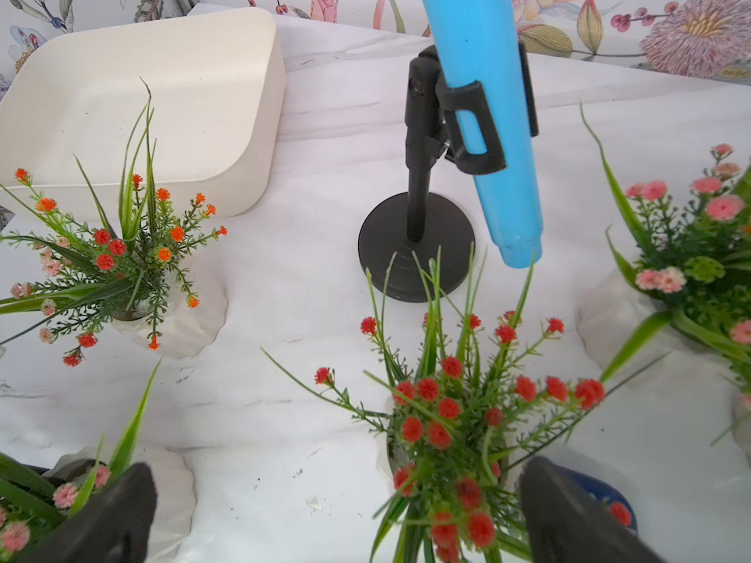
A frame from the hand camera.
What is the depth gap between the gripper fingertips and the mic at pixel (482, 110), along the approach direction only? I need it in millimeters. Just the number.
128
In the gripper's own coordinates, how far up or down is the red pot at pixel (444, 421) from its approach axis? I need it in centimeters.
down 3.1
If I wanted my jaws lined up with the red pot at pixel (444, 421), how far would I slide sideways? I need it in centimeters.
right 4.7
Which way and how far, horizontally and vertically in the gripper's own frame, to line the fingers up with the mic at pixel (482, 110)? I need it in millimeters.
right 70, up 79
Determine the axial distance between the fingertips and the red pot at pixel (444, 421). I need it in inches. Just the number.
2.1
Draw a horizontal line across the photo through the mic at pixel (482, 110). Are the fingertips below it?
yes
